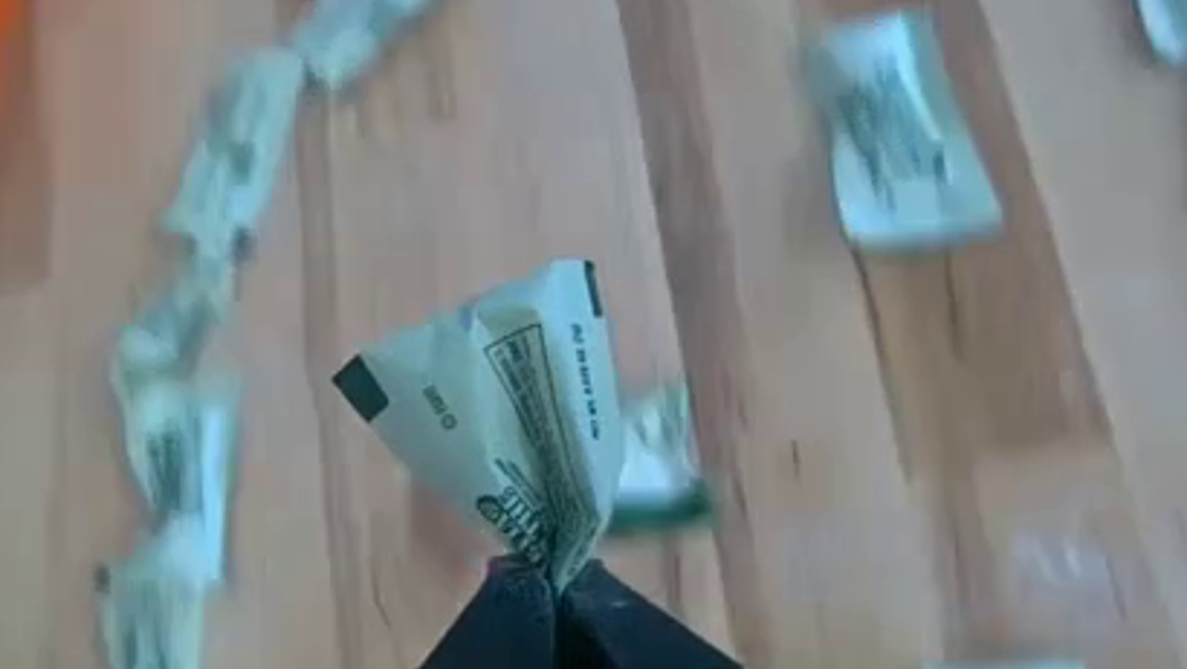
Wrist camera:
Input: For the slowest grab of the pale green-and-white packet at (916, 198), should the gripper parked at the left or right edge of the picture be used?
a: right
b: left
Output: b
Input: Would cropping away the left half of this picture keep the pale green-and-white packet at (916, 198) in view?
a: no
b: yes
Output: b
